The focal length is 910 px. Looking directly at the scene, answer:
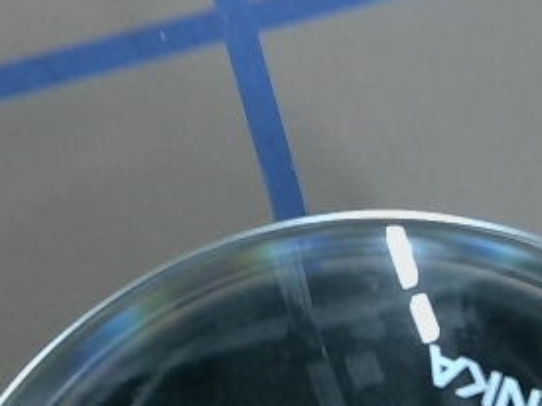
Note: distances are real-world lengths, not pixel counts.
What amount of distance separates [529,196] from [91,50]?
135mm

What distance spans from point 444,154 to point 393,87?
2.5 centimetres

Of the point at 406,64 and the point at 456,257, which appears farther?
the point at 406,64

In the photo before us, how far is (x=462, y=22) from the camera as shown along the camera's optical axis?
0.271m

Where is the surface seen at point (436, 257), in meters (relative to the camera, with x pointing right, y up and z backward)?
(0.041, -0.013, -0.223)

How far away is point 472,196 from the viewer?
271mm

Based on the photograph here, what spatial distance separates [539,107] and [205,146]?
0.328 feet

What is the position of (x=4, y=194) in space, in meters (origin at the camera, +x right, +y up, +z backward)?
(-0.076, 0.002, -0.270)

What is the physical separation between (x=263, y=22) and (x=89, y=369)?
4.40 inches

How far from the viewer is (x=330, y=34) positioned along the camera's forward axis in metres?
0.270

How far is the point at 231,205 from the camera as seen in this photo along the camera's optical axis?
270 millimetres

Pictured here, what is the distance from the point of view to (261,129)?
0.887ft

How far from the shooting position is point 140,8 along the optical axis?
0.270 m

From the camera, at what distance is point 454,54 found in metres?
0.271

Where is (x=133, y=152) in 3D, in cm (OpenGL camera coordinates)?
(-4.0, 1.4, -27.0)

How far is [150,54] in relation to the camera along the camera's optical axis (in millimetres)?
270

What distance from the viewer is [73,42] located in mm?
270

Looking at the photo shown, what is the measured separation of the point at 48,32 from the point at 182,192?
5.9 centimetres

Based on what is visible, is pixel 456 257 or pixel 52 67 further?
pixel 52 67

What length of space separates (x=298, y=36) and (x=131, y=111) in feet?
0.175
